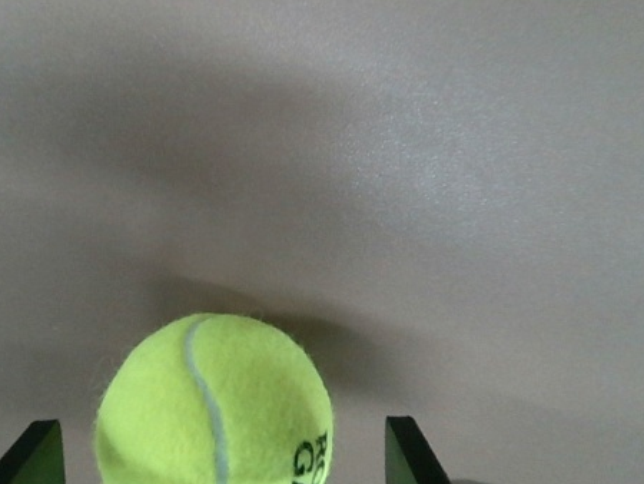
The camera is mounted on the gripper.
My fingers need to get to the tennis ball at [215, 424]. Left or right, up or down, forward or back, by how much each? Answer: Left by 0.0 inches, up by 0.6 inches, back by 1.1 inches.
